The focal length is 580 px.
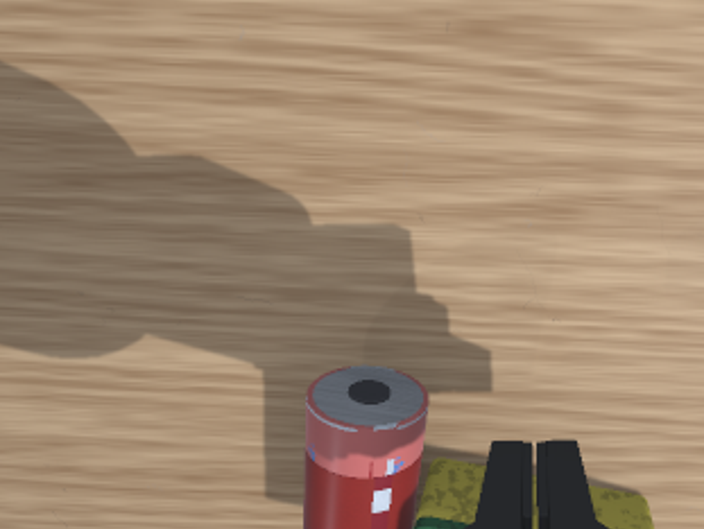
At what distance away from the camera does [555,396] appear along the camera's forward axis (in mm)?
165

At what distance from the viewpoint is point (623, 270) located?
147 millimetres

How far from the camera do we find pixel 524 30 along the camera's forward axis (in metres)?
0.139

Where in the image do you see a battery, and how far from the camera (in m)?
(361, 475), 0.153 m

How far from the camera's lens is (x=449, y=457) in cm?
18.2
